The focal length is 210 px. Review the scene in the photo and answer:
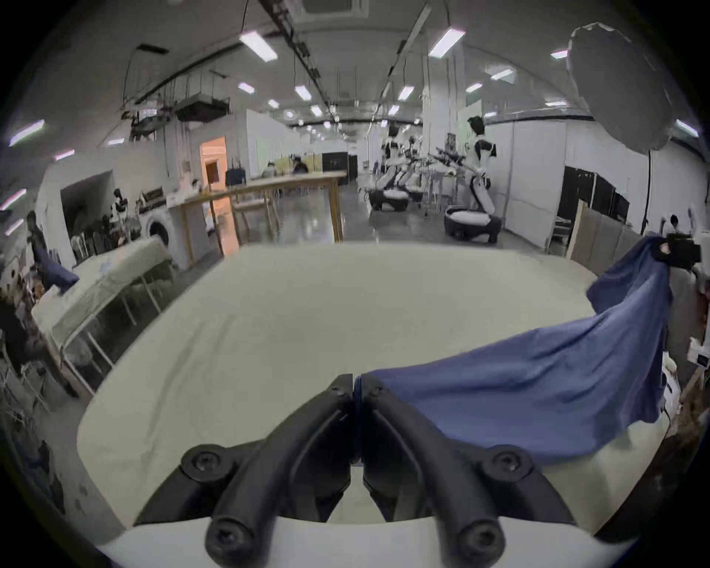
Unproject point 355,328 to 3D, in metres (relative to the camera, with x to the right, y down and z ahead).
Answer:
(0.002, 0.104, 0.488)

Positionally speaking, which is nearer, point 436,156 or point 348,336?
point 348,336

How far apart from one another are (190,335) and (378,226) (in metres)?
2.67

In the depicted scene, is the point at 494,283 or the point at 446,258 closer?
the point at 494,283

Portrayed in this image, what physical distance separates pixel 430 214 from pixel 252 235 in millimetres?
2924

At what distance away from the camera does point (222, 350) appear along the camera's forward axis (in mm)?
417

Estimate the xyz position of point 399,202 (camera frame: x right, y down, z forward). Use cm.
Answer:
(76.0, -141.4, 338.5)

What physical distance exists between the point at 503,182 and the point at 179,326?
394.6cm

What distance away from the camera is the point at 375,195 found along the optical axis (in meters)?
3.36

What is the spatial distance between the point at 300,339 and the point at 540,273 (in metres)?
1.00

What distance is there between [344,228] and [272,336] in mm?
2513

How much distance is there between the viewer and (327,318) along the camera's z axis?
1.716ft

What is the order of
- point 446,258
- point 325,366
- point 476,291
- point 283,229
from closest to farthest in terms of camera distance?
point 325,366
point 476,291
point 446,258
point 283,229

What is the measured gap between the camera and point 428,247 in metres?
0.92

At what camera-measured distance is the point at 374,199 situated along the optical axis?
338.4 centimetres

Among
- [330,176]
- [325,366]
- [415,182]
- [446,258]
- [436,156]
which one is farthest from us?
[415,182]

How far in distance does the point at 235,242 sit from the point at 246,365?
272.0 cm

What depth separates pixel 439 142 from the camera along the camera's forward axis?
14.185 ft

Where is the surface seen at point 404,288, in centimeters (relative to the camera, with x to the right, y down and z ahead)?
(15.1, 1.1, 62.9)

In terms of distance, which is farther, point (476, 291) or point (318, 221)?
point (318, 221)

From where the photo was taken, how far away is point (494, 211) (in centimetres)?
212.1

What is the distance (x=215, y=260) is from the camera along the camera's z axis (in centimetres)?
201.3

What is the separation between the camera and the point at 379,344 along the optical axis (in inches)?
17.46
